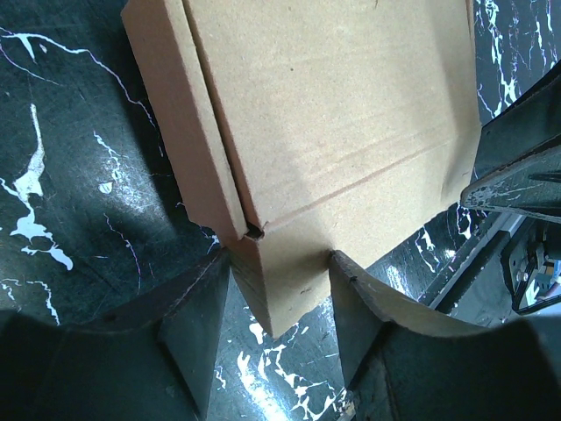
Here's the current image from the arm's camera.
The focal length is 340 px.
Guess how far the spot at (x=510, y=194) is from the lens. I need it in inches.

Roughly 7.4 inches.

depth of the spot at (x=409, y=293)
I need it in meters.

That's 0.279 meters.

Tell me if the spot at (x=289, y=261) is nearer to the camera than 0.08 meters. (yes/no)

no

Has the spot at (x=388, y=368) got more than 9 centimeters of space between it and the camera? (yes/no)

no

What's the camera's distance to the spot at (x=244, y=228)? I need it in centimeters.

12.3 centimeters or so.

